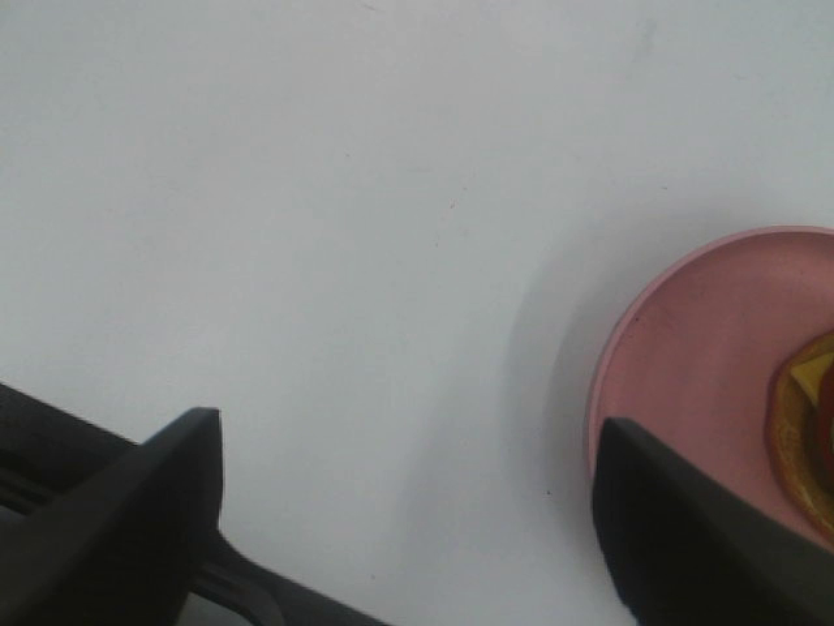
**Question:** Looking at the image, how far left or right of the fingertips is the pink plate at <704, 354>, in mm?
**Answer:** Right 140 mm

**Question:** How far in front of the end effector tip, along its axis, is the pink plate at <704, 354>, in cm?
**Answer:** 17.6 cm

